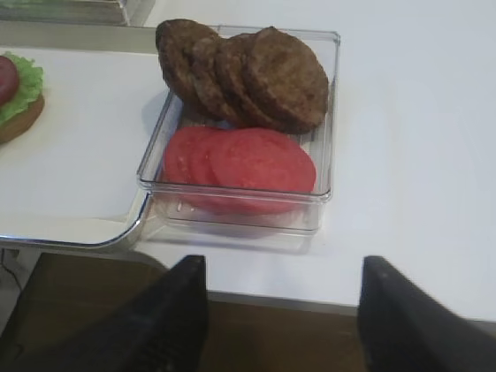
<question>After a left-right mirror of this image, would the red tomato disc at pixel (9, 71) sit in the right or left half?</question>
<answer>right</answer>
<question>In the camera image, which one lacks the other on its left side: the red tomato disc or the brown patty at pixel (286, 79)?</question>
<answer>the red tomato disc</answer>
